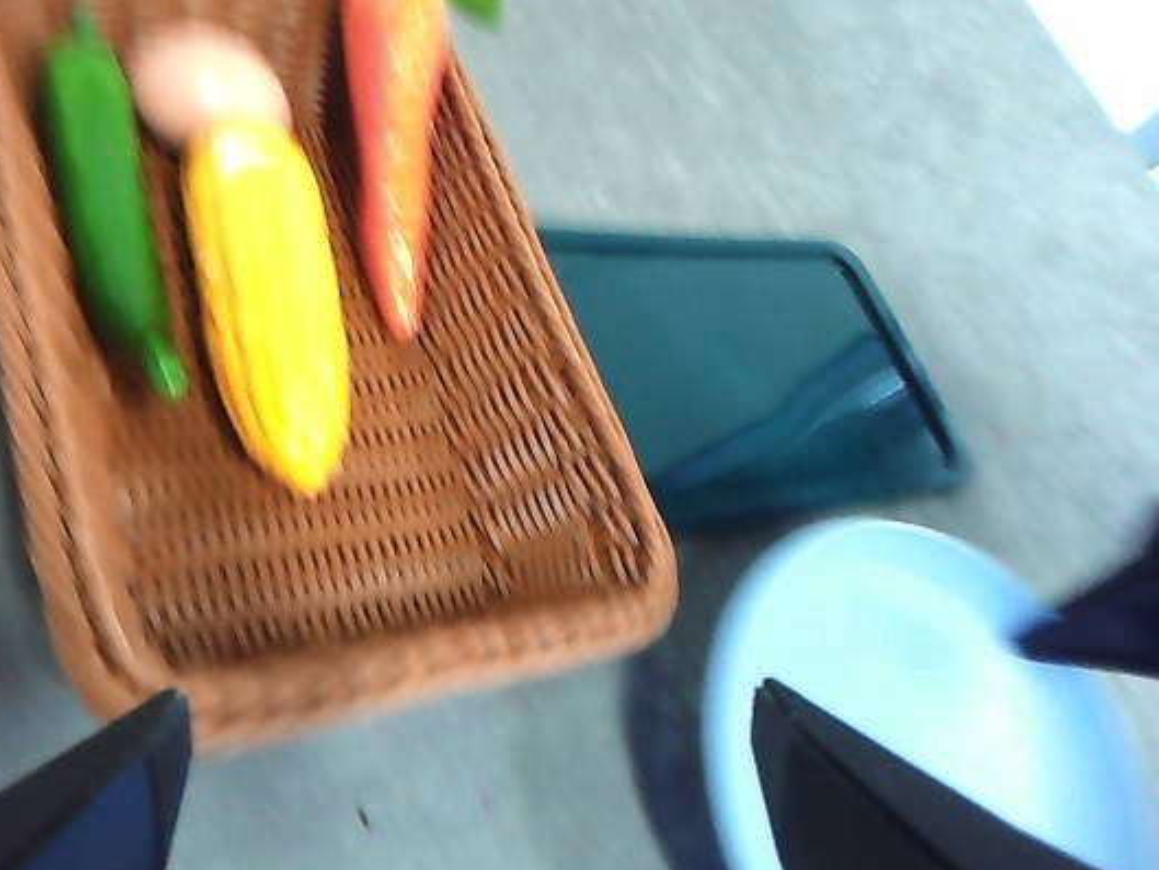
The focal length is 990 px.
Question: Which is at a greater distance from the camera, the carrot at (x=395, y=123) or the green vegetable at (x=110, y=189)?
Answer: The carrot.

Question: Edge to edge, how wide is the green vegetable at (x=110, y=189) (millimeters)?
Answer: Roughly 28 mm.

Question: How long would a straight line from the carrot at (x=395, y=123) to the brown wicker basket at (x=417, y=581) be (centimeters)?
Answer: Roughly 17.9 cm.

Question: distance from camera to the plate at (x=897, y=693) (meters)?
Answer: Roughly 0.443 m.

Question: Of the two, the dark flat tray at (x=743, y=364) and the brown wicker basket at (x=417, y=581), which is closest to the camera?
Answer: The brown wicker basket.

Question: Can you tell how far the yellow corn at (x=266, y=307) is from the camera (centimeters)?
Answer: Roughly 32.1 cm.

